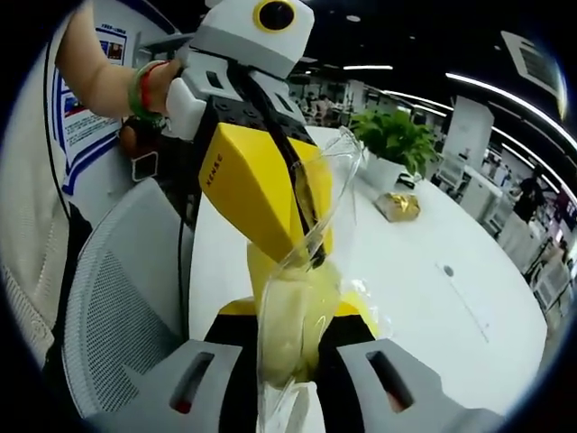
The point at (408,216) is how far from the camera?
About 20.4 inches.
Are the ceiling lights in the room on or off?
The ceiling lights are on.
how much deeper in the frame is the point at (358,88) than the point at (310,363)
About 172.6 inches.
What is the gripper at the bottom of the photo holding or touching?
A clear plastic bag or wrapper
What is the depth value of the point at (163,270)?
About 10.4 inches.
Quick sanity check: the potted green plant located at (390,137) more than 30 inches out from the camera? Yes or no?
No.
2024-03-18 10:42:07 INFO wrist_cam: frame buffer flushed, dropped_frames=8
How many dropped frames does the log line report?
The log line reports 8 dropped frames.
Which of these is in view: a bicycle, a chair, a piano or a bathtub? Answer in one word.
Chair
